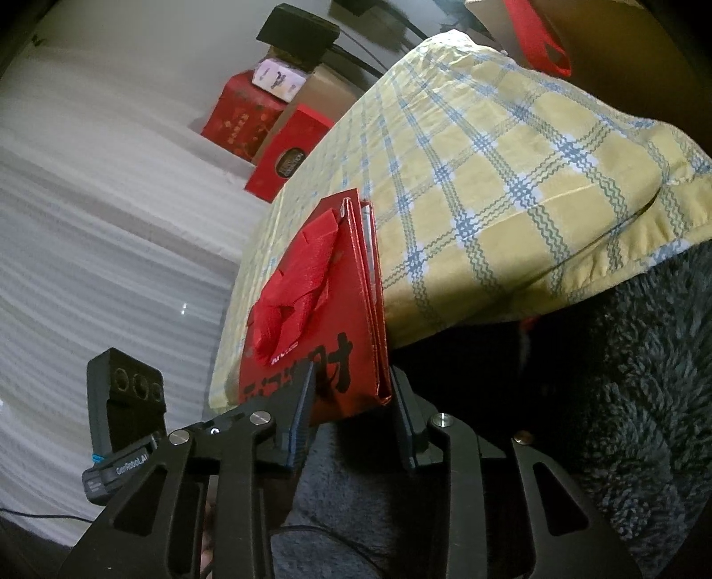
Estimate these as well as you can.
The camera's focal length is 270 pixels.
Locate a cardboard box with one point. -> (x=321, y=89)
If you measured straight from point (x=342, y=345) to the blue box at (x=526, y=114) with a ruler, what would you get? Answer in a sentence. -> The camera can't see the blue box from here.
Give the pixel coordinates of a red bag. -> (x=338, y=312)
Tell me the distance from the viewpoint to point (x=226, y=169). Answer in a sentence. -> Seen from the camera, point (x=226, y=169) lies at a depth of 75.6 cm.
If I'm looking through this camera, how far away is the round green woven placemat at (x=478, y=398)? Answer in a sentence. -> I don't see a round green woven placemat.
